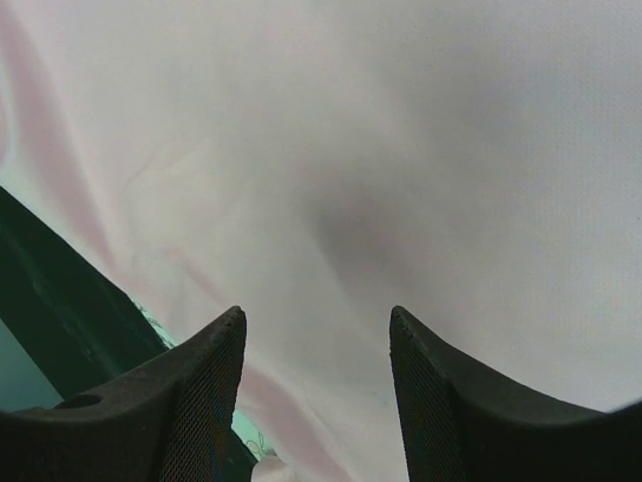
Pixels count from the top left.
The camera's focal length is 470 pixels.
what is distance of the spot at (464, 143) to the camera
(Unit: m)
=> roughly 0.158 meters
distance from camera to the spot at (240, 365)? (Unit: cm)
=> roughly 13.5 centimeters
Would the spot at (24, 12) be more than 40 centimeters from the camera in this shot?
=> no
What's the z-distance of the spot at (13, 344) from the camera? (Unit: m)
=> roughly 0.319 meters
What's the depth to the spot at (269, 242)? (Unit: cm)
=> roughly 20.2 centimeters
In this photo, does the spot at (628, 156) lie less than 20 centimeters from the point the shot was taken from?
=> yes
